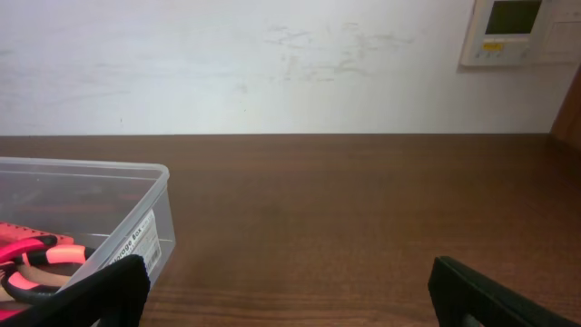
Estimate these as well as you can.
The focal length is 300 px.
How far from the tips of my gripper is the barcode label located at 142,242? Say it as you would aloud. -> Twenty-one centimetres
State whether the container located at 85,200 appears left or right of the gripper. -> Left
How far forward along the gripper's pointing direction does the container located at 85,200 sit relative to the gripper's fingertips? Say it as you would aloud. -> Twenty-one centimetres
